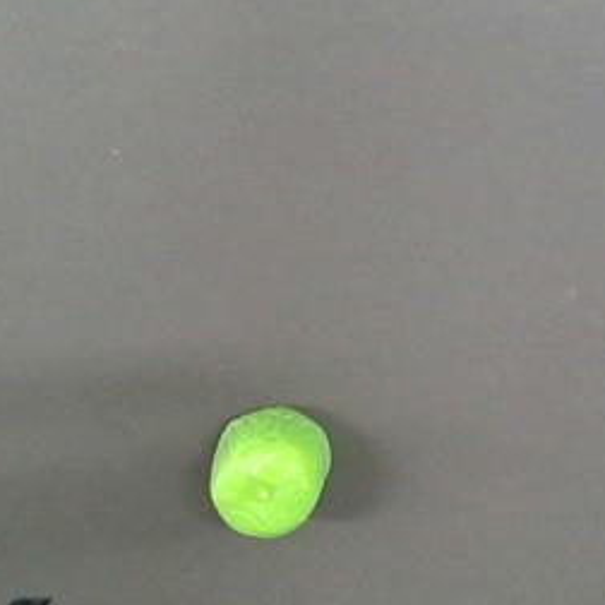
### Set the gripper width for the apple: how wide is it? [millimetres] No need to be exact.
About 70 millimetres.

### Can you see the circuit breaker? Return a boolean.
False

